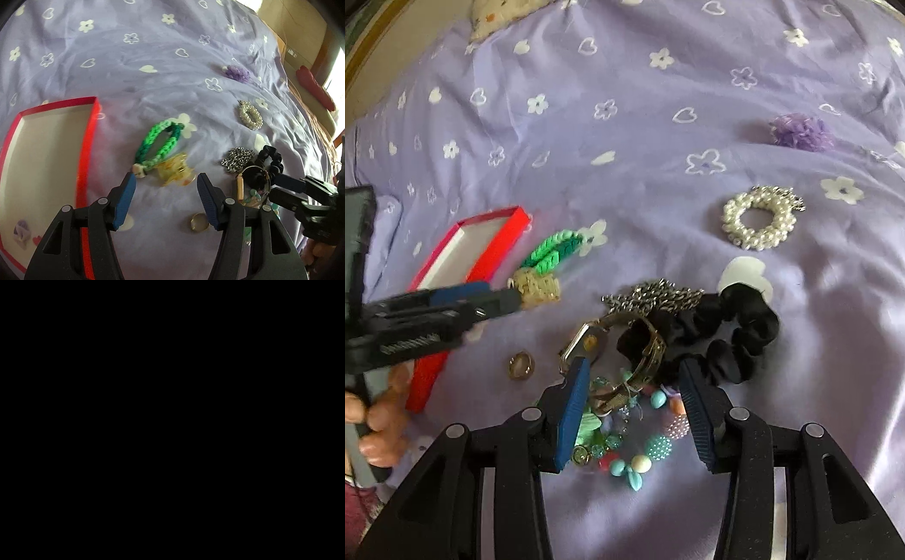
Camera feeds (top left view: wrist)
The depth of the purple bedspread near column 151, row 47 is 29 cm.
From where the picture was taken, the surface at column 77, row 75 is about 21 cm away.
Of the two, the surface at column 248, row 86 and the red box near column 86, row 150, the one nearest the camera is the red box near column 86, row 150.
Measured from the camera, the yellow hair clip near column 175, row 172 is 13 cm away.
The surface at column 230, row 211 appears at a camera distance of 7 cm.
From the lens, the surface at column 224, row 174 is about 16 cm away.
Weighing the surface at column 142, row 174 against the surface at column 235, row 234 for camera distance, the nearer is the surface at column 235, row 234.
